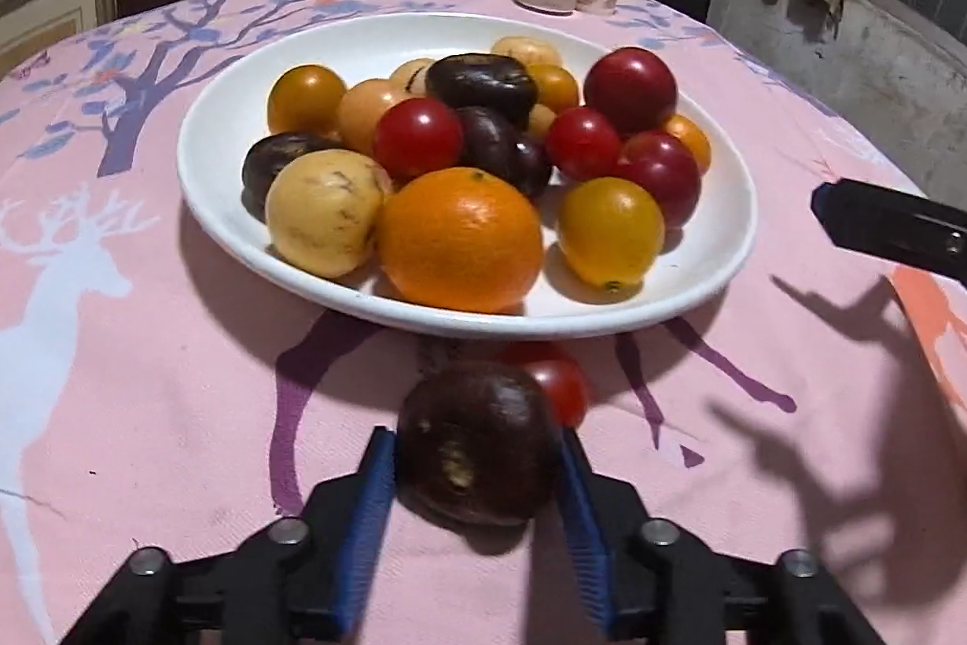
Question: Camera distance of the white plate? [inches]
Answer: 7.2

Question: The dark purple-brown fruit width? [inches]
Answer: 1.5

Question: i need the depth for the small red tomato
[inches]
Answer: 4.8

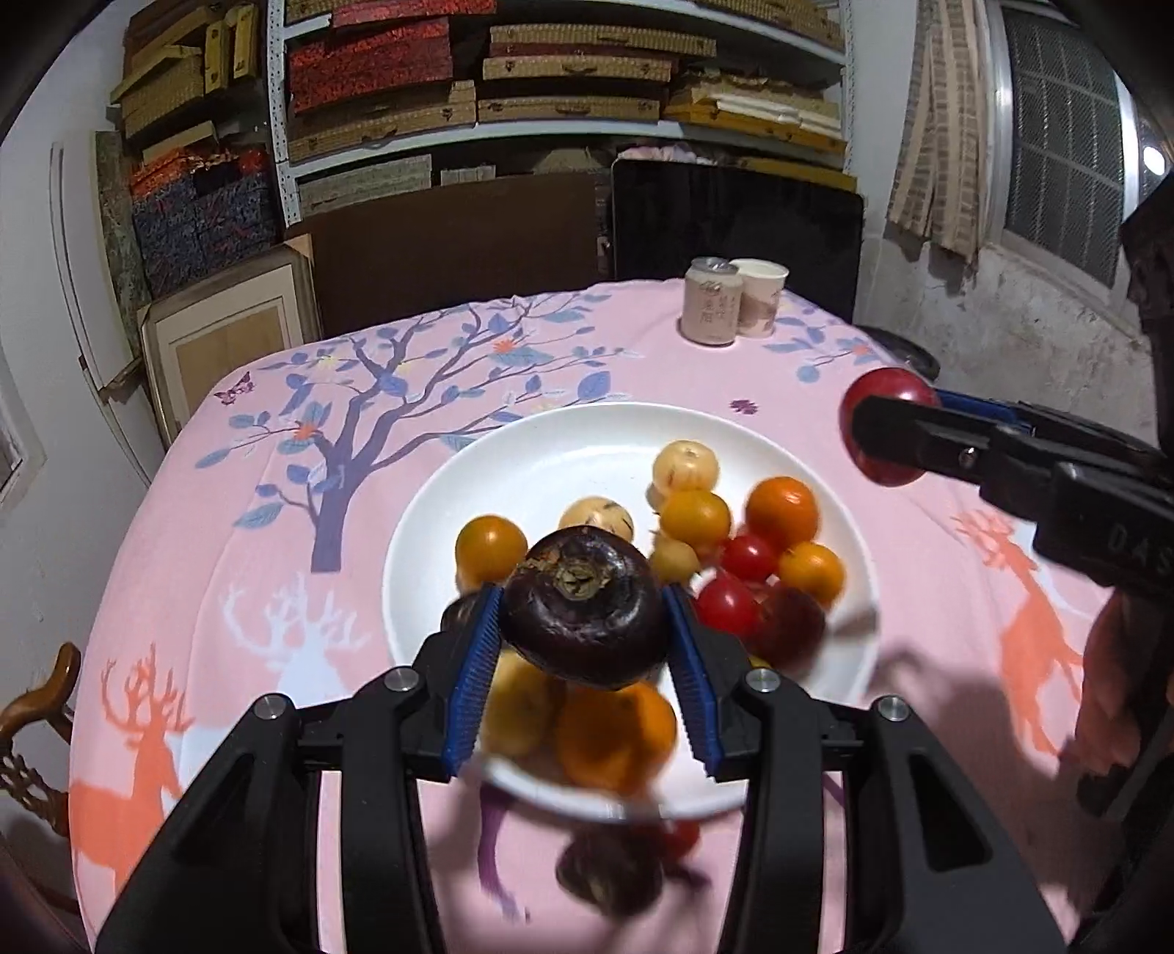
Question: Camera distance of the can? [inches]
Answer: 17.5

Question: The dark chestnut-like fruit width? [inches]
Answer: 1.8

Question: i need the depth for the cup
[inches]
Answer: 18.2

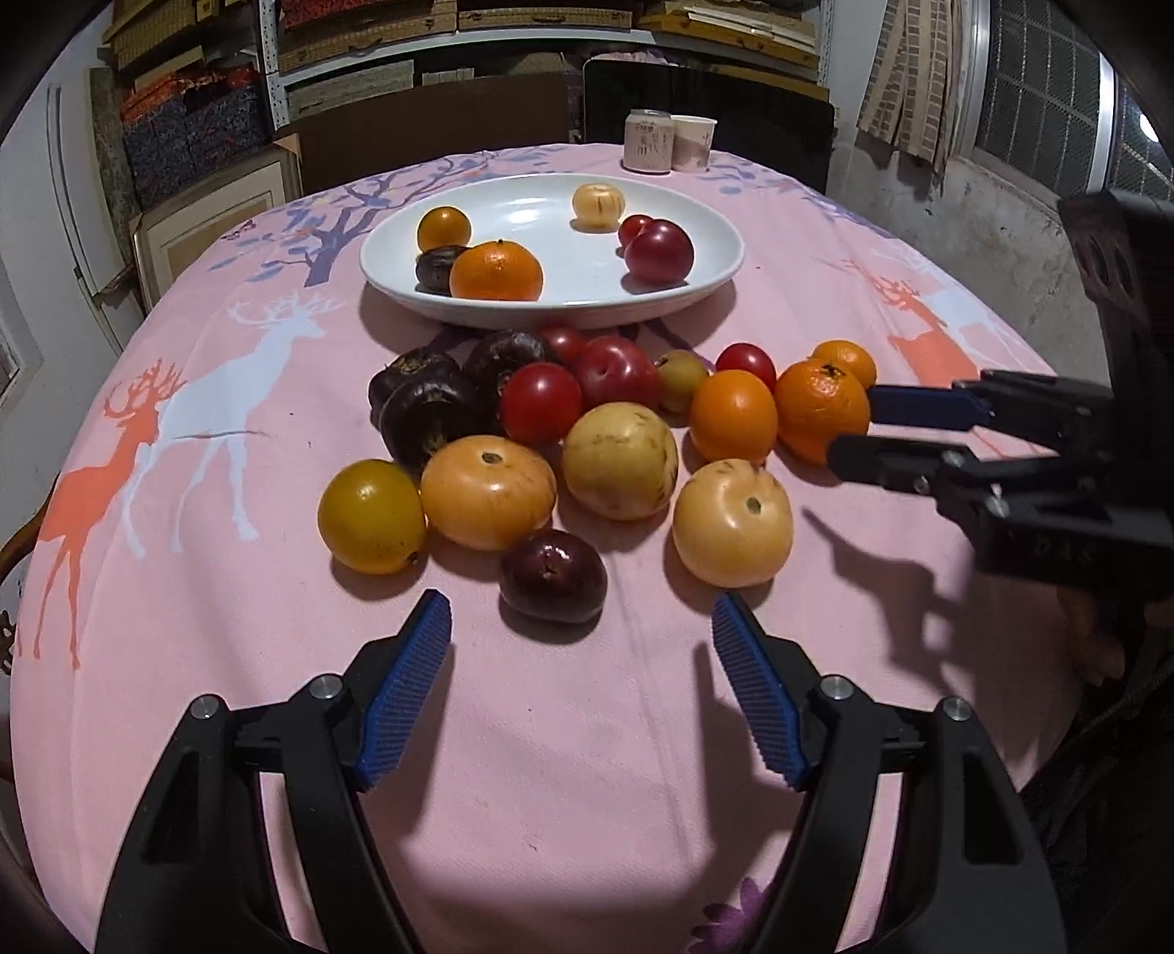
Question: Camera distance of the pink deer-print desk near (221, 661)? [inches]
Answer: 4.5

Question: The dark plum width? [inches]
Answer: 1.2

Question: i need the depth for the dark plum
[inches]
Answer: 4.8

